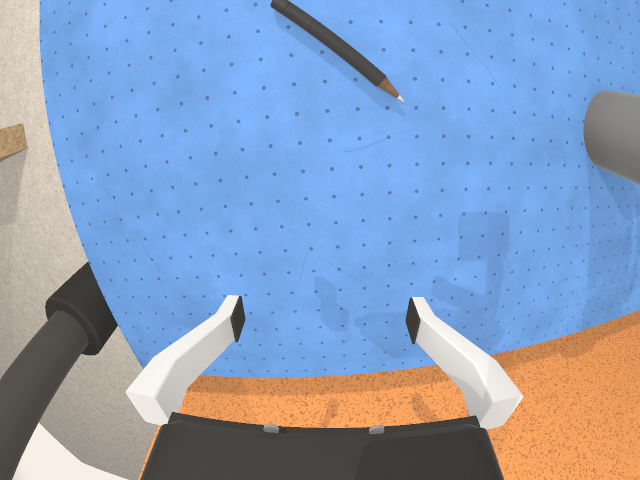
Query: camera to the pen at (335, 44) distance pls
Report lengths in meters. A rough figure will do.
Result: The depth is 0.17 meters.
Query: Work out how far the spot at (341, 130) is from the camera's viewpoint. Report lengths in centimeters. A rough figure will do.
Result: The depth is 20 centimeters.
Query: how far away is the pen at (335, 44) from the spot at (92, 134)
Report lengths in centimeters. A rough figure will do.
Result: It comes to 20 centimeters.
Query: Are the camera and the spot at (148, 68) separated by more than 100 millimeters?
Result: Yes
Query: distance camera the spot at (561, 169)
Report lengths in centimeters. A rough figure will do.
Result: Roughly 20 centimeters from the viewpoint.
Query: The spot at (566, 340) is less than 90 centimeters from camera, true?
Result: Yes
